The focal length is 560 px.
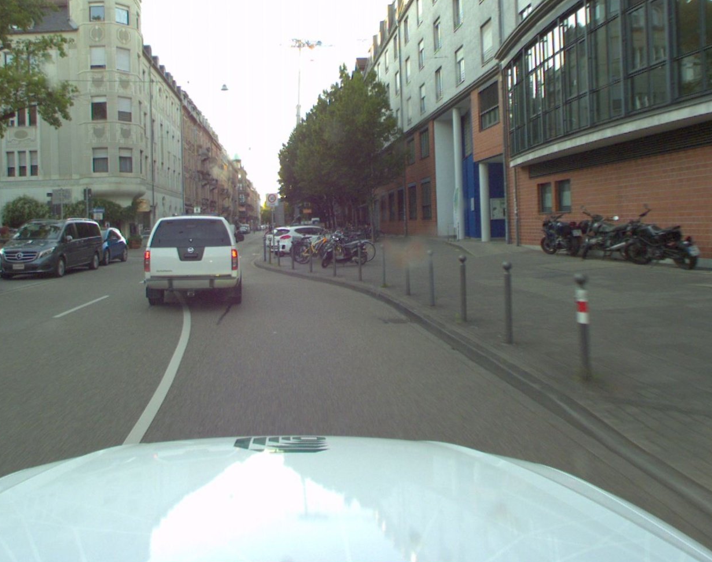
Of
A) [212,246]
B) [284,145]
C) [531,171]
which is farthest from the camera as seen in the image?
[284,145]

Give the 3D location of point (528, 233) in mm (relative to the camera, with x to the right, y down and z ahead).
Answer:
(6117, -1798, 21741)

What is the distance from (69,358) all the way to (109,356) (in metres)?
0.46

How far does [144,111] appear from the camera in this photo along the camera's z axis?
39783mm

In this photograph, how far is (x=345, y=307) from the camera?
1074cm

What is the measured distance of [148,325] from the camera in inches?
338

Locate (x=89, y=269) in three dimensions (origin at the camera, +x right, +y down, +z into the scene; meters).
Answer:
(-10.03, -0.36, 19.79)

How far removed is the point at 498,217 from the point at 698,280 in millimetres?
17271

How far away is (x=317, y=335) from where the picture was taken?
806 centimetres

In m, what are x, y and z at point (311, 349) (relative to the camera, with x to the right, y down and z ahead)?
(-0.62, 0.84, 7.17)

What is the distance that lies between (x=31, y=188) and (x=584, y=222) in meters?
35.9

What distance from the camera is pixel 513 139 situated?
2111 cm

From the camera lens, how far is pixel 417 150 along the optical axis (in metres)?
37.0

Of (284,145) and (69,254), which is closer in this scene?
(69,254)

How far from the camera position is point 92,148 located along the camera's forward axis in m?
36.4

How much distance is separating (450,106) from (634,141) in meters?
15.6

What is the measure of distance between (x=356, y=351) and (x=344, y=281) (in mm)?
7539

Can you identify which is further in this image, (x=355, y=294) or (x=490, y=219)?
(x=490, y=219)

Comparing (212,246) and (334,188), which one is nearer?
(212,246)

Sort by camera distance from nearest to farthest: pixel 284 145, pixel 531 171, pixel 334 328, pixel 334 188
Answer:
1. pixel 334 328
2. pixel 531 171
3. pixel 334 188
4. pixel 284 145

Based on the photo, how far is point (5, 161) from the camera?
36.4 meters

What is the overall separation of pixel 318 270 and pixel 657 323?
1101 centimetres

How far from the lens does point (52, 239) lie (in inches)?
652
